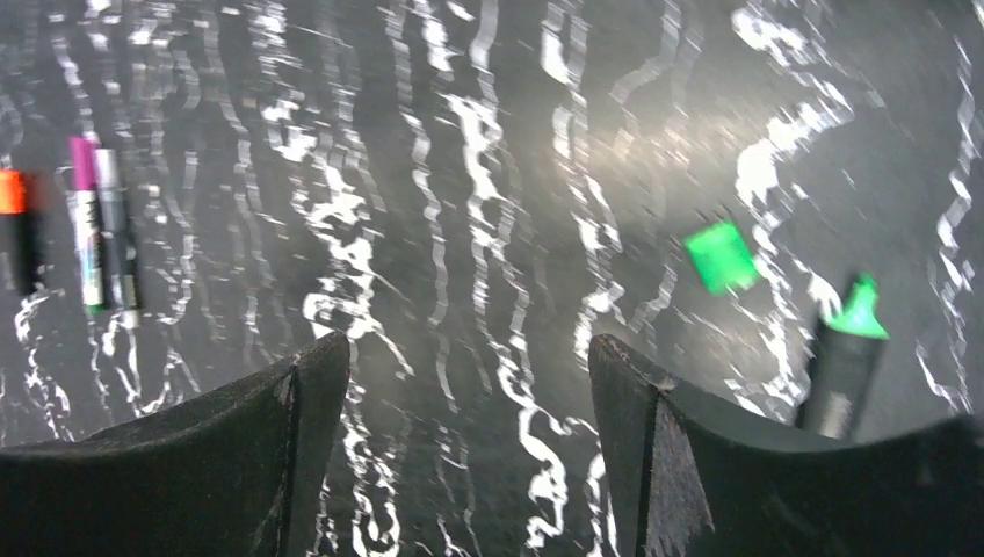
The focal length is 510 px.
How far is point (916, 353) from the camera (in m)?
0.252
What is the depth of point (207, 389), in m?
0.399
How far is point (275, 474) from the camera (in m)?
0.097
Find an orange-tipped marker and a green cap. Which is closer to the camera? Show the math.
Orange-tipped marker: at (16, 234), depth ~ 42.2 cm
Green cap: at (721, 257), depth ~ 25.9 cm
Compare the depths: 25.9 < 42.2
Closer to the camera: green cap
